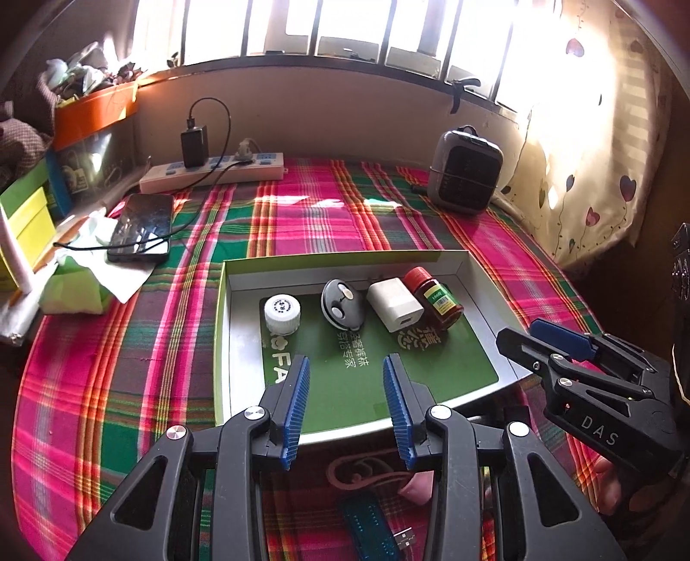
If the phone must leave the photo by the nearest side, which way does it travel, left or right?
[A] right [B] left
[B] left

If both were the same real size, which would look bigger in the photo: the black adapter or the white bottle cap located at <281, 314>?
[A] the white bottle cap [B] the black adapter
[A] the white bottle cap

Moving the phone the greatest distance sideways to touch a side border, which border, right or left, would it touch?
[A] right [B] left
[A] right

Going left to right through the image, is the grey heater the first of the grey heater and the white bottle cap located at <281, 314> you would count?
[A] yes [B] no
[B] no

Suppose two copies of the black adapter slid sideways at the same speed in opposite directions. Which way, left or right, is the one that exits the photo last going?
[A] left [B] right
[B] right

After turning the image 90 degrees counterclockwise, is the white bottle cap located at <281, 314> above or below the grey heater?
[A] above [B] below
[B] below

